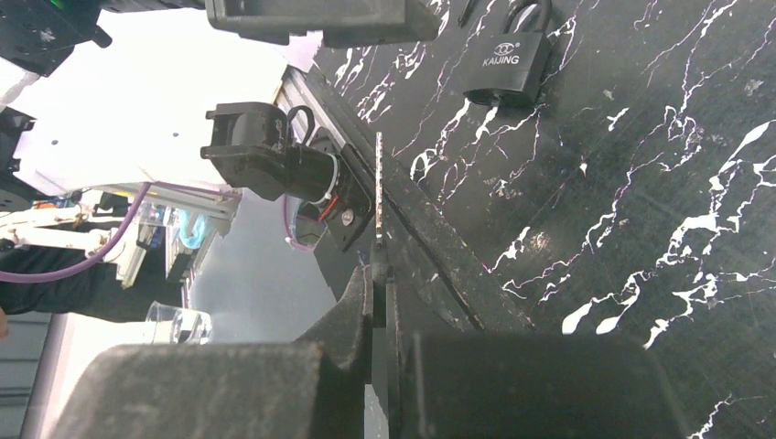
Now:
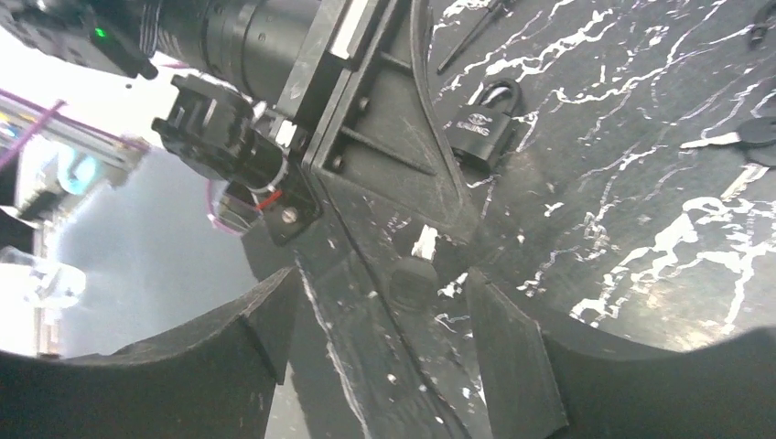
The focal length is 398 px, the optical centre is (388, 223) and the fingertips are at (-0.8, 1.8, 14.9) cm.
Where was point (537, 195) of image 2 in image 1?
[594, 110]
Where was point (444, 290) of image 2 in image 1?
[506, 253]
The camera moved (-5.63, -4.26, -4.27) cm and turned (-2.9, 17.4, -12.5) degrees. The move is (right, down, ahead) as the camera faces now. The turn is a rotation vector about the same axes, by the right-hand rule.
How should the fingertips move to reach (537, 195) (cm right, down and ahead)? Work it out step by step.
Match in image 1: (594, 110)
Lens distortion: small
Without the rotation = (594, 110) rotated by (2.9, -17.4, 12.5) degrees = (479, 132)
Disparity in y = 132 - 195 = -63 px
Pixels from centre = 132 - 223 = -91 px
Depth = (focal length × move down - pixels from centre × move ahead) / disparity = (398 × (-4.26) - (-91) × (-4.27)) / (-63) = (-1695.48 - 388.57) / (-63) = -2084.05 / (-63) = 33.1 cm
Right of the camera = (x - centre x) × depth / focal length = (537 - 388) × 33.1 / 398 = 12.4 cm
Down from the camera = (y - centre y) × depth / focal length = (195 - 223) × 33.1 / 398 = -2.3 cm
Offset = (right, down, depth) - fingertips = (12.4, -2.3, 33.1) - (-0.8, 1.8, 14.9) = (13.2, -4.1, 18.2) cm
Between the fingers? no
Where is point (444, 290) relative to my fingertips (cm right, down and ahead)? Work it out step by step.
Match in image 1: (506, 253)
Lens distortion: small
Without the rotation = (506, 253) rotated by (2.9, -17.4, 12.5) degrees = (376, 243)
Disparity in x = 376 - 444 = -68 px
Pixels from centre = 376 - 388 = -12 px
Depth = (focal length × move right - pixels from centre × move ahead) / disparity = (398 × (-5.63) - (-12) × (-4.27)) / (-68) = (-2240.74 - 51.24) / (-68) = -2291.98 / (-68) = 33.7 cm
Right of the camera = (x - centre x) × depth / focal length = (444 - 388) × 33.7 / 398 = 4.7 cm
Down from the camera = (y - centre y) × depth / focal length = (290 - 223) × 33.7 / 398 = 5.7 cm
Offset = (right, down, depth) - fingertips = (4.7, 5.7, 33.7) - (-0.8, 1.8, 14.9) = (5.5, 3.9, 18.8) cm
Between the fingers? no
